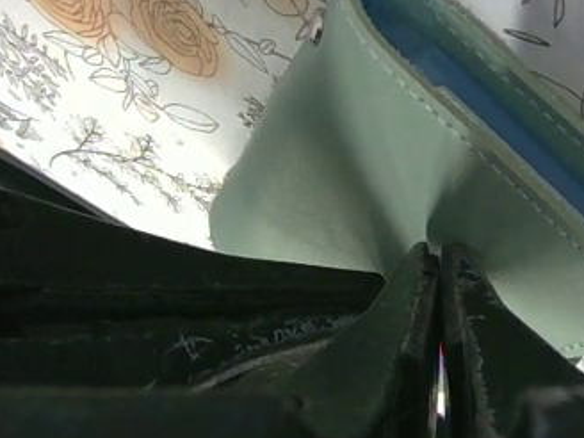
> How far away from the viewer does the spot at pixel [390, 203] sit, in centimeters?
14.5cm
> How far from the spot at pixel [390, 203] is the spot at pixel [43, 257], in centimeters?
6.0cm
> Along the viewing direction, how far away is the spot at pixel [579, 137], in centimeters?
12.2cm
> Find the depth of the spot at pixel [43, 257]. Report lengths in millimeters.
118mm
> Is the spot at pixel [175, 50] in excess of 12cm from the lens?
yes
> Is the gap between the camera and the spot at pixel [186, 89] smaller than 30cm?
yes
